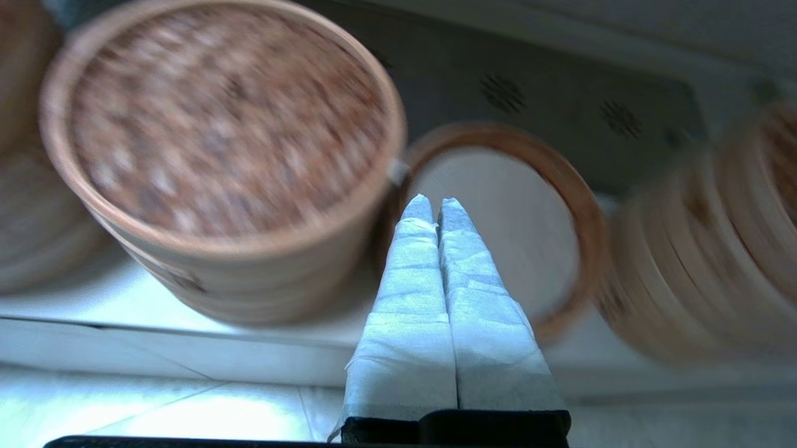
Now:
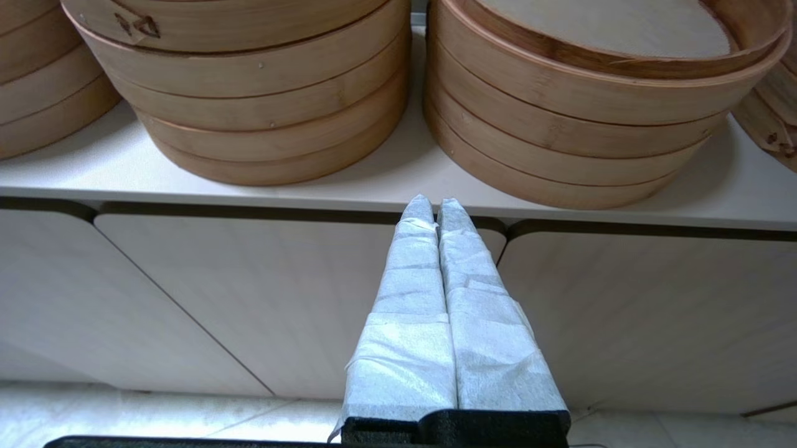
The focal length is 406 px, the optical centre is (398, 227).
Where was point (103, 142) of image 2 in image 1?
[113, 273]
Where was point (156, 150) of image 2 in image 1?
[161, 283]
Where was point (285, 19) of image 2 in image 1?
[294, 277]
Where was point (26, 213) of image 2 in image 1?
[40, 322]
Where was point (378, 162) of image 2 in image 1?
[340, 303]
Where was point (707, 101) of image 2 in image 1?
[549, 328]
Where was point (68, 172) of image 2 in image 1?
[86, 302]
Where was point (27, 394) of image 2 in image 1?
out of view
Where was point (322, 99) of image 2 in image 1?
[308, 292]
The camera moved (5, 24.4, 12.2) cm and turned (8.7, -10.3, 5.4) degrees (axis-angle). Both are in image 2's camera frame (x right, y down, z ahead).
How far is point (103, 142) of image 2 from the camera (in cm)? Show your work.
Same point in image 1: (113, 273)
Lens distortion: small
Without the rotation = (113, 273) rotated by (-8.7, 10.3, -5.4) degrees = (211, 351)
Shift in y = 351 - 142 = 209 px
Pixels from centre = 351 - 227 = 124 px
Depth = (focal length · move down - pixels from centre · move ahead) / shift = (406 · 24.4 - 124 · 12.2) / 209 = (9906.4 - 1512.8) / 209 = 8393.6 / 209 = 40.2 cm
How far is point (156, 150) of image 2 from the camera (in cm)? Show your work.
Same point in image 1: (161, 283)
Lens distortion: small
Without the rotation = (161, 283) rotated by (-8.7, 10.3, -5.4) degrees = (253, 358)
Shift in y = 358 - 150 = 208 px
Pixels from centre = 358 - 227 = 131 px
Depth = (focal length · move down - pixels from centre · move ahead) / shift = (406 · 24.4 - 131 · 12.2) / 208 = (9906.4 - 1598.2) / 208 = 8308.2 / 208 = 39.9 cm
